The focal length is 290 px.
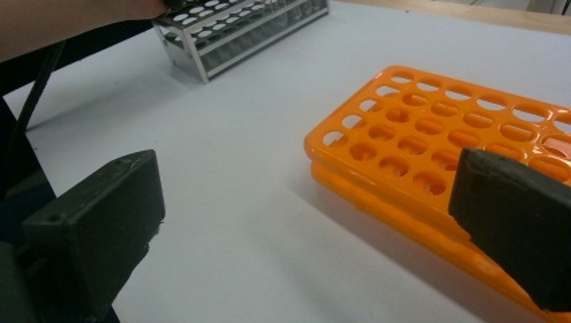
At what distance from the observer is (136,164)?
7.6 cm

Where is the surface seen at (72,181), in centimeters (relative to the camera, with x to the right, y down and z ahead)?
(-21.6, 2.0, 29.4)

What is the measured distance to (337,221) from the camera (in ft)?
0.702

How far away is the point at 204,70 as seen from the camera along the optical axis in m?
0.370

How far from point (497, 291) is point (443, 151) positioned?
0.081 meters

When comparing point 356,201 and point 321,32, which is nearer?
point 356,201

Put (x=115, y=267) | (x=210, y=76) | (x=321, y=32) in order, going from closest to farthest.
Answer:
(x=115, y=267)
(x=210, y=76)
(x=321, y=32)

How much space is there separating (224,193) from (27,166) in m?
1.402

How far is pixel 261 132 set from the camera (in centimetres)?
29.7

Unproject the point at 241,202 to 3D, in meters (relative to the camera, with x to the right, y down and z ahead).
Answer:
(-0.035, 0.034, 0.240)

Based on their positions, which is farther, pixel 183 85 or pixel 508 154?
pixel 183 85

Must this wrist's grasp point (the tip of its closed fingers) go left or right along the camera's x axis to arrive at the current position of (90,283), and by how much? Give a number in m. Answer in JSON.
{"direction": "left", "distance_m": 0.049}

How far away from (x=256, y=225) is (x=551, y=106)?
215 millimetres

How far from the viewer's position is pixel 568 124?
0.599 feet

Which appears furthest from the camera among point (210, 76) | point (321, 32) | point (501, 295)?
point (321, 32)

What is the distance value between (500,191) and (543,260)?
16 millimetres

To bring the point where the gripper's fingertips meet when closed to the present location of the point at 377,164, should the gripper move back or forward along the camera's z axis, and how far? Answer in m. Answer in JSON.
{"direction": "forward", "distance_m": 0.068}

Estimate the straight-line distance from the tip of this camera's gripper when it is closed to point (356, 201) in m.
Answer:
0.097

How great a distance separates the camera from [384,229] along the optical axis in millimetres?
203

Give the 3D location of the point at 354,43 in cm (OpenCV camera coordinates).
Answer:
(9.4, -15.8, 39.1)

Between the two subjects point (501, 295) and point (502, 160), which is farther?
point (501, 295)

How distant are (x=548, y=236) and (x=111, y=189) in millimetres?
95

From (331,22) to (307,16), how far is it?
38mm

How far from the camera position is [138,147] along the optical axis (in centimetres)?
31.4

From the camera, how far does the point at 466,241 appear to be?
5.86 inches

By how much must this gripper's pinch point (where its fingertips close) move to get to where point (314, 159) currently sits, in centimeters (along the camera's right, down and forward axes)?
(1.2, -0.8, 9.6)

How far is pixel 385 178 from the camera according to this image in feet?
0.568
